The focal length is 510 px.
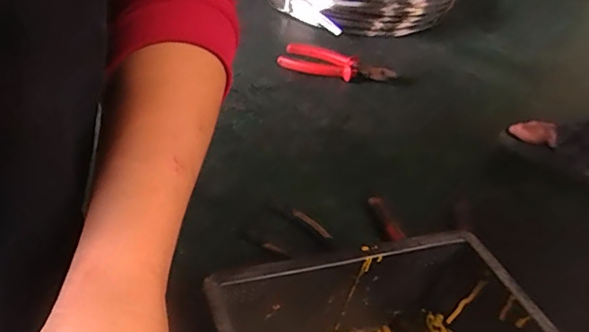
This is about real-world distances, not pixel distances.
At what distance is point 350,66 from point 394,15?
211 mm

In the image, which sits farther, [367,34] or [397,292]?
[367,34]

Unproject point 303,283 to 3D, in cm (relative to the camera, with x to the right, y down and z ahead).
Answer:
(0.6, 9.7, 41.9)

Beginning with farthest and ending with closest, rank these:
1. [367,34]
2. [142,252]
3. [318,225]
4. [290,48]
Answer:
[367,34], [290,48], [318,225], [142,252]

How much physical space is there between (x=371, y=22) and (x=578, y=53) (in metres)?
0.339

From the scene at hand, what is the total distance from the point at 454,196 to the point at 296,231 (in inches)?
8.62

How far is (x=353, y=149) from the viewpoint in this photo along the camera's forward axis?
0.752m

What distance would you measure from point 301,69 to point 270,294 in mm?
539

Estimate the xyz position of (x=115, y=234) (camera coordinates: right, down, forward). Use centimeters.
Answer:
(-6.4, 2.4, 17.2)

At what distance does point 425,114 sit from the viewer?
0.816m

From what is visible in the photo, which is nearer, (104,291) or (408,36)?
(104,291)

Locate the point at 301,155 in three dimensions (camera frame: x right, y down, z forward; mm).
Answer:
(8, -14, 725)

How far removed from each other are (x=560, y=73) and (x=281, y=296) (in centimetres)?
76.5

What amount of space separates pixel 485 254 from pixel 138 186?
34.6 cm

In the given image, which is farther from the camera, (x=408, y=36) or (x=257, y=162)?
(x=408, y=36)

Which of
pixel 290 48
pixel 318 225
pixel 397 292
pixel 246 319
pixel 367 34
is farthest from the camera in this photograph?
pixel 367 34

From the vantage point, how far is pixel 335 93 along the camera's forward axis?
2.774ft

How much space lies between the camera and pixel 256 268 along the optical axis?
1.290 ft

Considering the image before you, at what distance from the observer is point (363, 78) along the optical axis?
866 mm

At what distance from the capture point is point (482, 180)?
2.368 ft

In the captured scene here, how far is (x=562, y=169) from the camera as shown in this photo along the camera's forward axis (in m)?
0.735

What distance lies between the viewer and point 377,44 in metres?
1.055

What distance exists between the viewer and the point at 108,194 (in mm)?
186
